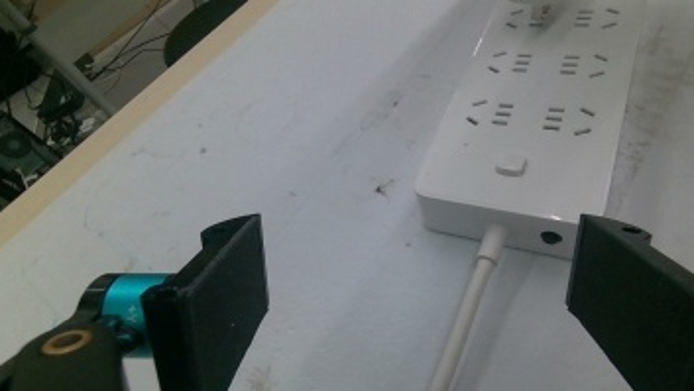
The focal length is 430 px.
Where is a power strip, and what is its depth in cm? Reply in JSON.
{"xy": [516, 171], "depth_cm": 19.7}
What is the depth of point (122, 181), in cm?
32.8
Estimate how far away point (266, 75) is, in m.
0.358
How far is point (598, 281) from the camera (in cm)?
9.6
